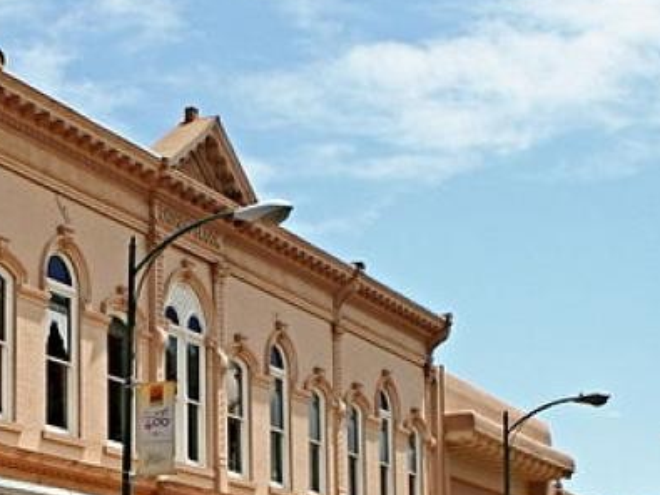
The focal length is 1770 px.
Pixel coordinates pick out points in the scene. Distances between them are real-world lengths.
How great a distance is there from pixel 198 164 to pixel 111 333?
17.0 ft

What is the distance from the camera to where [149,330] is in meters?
31.4

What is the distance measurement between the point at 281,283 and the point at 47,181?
30.0ft

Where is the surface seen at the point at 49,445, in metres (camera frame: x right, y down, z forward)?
(-4.48, 3.16, 27.96)

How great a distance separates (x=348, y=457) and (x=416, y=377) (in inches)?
201

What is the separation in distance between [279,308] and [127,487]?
53.4 ft

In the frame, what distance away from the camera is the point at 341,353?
130 feet

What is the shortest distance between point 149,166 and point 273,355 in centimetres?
668

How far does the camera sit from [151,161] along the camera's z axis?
31.3m

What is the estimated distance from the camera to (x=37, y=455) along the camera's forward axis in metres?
27.2

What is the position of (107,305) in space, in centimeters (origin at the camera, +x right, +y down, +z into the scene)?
(-380, 98, 3020)

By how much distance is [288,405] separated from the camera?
36987mm

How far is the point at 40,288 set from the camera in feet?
92.6

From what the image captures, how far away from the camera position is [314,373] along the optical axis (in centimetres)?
3812

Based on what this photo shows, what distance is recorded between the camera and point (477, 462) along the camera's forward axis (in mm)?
47866

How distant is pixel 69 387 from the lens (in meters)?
28.8

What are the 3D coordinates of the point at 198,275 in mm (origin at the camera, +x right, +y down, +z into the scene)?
(-2490, 515, 33499)

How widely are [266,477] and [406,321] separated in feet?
30.6
